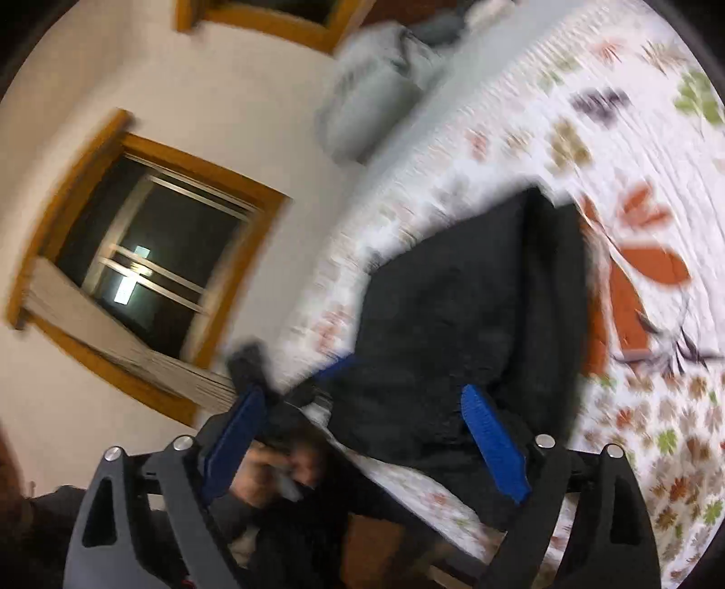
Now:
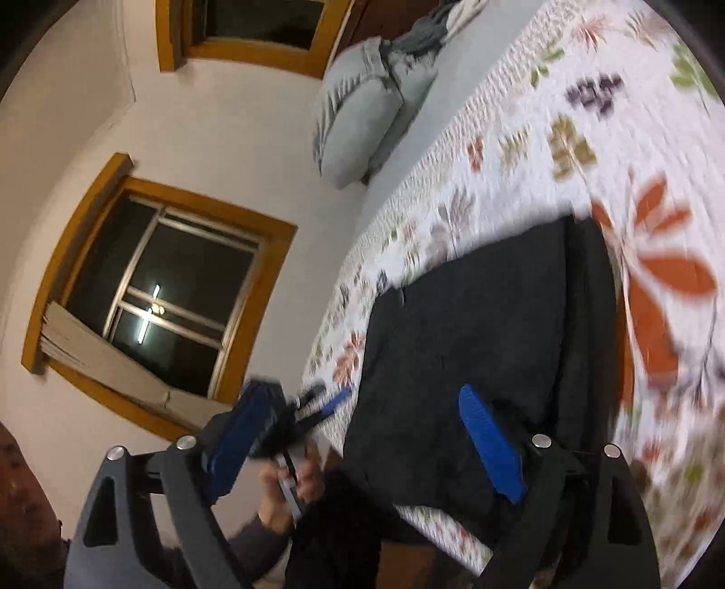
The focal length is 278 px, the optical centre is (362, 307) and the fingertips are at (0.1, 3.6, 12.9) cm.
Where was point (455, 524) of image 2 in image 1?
[434, 491]
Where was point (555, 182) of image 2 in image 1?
[551, 178]
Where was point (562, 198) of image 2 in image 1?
[555, 191]
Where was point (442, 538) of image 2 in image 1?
[424, 511]
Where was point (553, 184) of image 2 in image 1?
[549, 180]
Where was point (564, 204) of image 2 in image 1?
[556, 197]
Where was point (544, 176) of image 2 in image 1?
[542, 172]
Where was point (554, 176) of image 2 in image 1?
[552, 173]
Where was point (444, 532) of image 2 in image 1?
[424, 503]
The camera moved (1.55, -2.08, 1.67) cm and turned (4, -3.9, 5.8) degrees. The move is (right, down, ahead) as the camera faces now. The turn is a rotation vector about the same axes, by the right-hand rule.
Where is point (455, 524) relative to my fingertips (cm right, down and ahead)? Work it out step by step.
In image 1: (434, 491)
Lens distortion: too large to triangulate
Depth ≈ 17.9 cm
Right of the camera ≈ 8.3 cm
Down from the camera ≈ 19.2 cm
Offset = (right, down, depth) - fingertips = (8.3, 19.2, 17.9) - (0.1, 3.6, 12.9) = (8.2, 15.6, 5.0) cm
Between the fingers? no
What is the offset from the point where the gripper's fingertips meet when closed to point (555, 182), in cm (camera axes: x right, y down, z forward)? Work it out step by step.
In image 1: (551, 178)
Lens distortion: too large to triangulate
Depth ≈ 19.3 cm
Right of the camera ≈ 18.0 cm
Down from the camera ≈ -11.7 cm
Offset = (right, down, depth) - fingertips = (18.0, -11.7, 19.3) - (0.1, 3.6, 12.9) = (17.9, -15.3, 6.4) cm
Between the fingers? no
